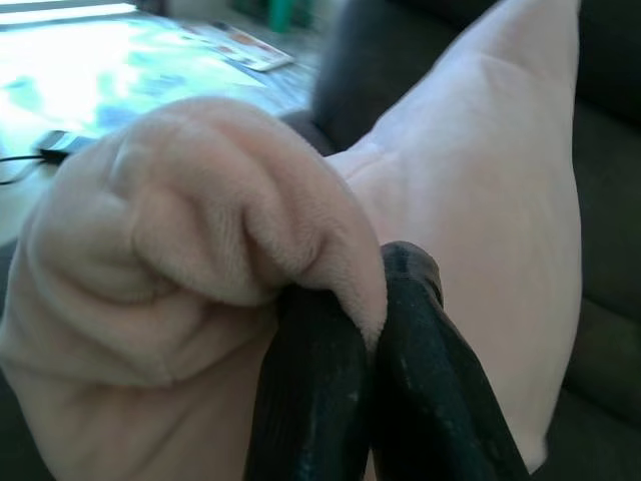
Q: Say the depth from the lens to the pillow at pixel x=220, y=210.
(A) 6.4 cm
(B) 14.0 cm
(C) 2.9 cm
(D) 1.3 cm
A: (A) 6.4 cm
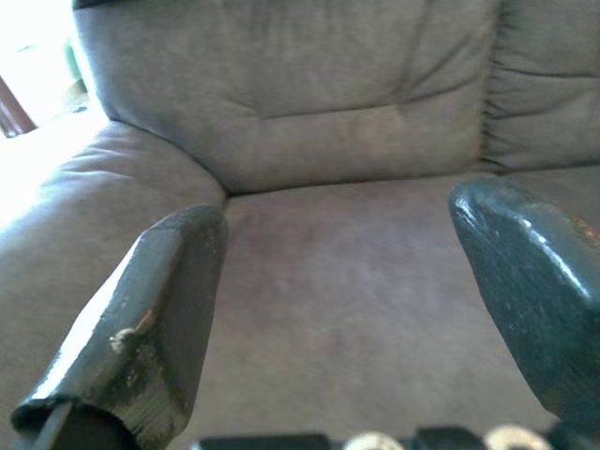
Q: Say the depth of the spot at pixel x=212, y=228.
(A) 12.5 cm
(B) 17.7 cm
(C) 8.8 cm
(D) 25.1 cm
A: (C) 8.8 cm
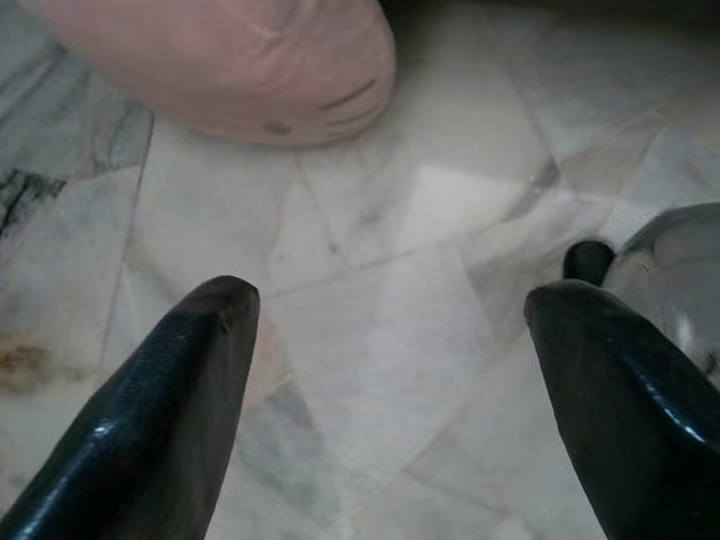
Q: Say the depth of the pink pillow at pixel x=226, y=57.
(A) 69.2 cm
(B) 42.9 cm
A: (B) 42.9 cm
